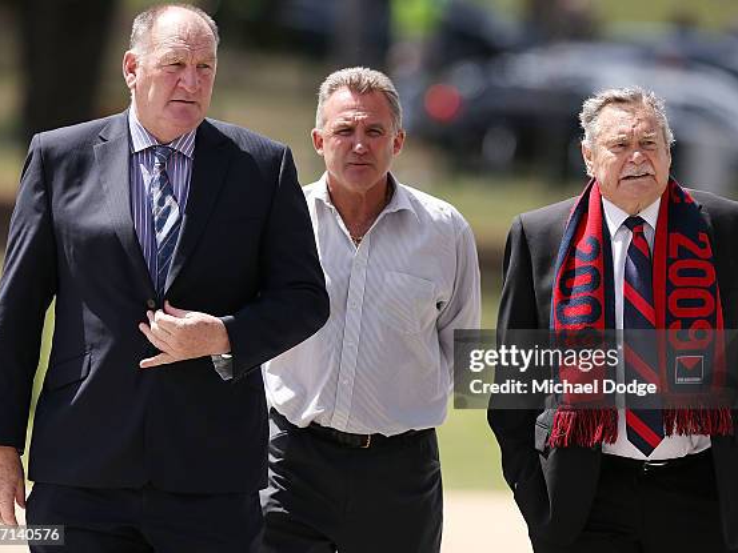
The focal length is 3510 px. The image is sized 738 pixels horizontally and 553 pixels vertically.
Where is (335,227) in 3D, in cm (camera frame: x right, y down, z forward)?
(-10, -16, 1104)

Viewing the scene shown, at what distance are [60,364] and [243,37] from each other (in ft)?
197

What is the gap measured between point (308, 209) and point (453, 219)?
37.3 inches

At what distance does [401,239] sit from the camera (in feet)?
36.4

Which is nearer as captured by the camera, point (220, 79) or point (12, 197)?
point (12, 197)

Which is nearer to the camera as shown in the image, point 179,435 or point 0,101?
point 179,435

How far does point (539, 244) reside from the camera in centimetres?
986

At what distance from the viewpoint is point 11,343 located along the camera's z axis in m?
9.08

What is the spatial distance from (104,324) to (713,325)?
5.56ft

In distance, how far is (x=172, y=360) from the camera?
890 centimetres

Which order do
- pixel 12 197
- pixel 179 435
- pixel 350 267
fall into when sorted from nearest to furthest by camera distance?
pixel 179 435, pixel 350 267, pixel 12 197

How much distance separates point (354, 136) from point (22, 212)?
1.84m

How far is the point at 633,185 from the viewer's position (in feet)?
31.3

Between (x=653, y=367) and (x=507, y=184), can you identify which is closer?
(x=653, y=367)

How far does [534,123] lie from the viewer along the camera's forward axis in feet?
177

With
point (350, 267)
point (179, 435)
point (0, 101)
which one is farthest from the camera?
point (0, 101)

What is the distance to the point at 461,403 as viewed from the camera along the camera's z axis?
11116mm

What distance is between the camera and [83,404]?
29.8 feet

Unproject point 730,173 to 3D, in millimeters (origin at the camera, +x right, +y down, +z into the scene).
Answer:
(5005, -1422, 48609)

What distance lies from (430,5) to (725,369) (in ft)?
159

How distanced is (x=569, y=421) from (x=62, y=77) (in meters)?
33.8

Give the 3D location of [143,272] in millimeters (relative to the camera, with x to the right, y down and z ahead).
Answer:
(-578, -10, 9010)

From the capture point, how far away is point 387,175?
11172 millimetres
